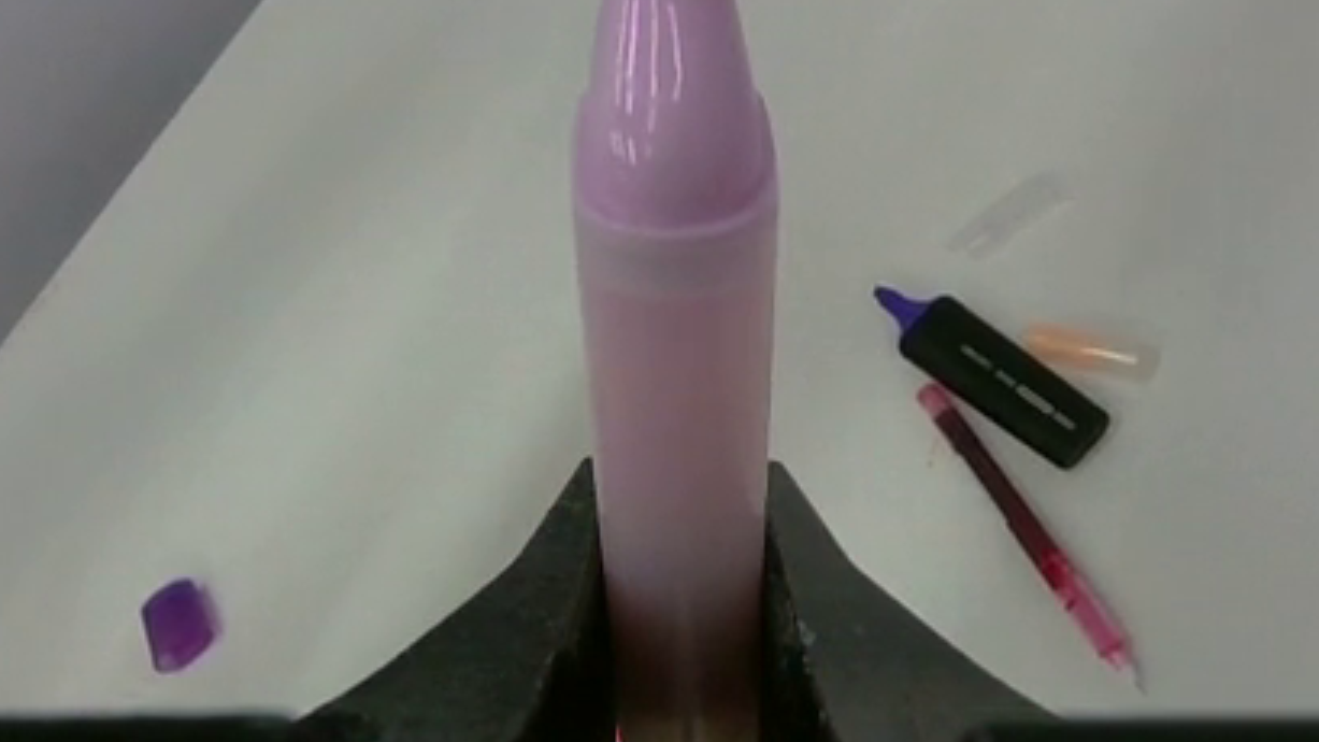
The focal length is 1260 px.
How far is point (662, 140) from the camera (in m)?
0.082
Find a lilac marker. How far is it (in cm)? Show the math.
Location: (675, 253)
Opposite edges: (582, 306), (772, 306)
Apparent size = 772 - 582 = 190 px
Actual size ≈ 1.4 cm
Distance = focal length × actual size / apparent size = 1260 × 1.4 / 190 = 9.3 cm
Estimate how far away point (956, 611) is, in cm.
40.1
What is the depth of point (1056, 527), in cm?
40.2
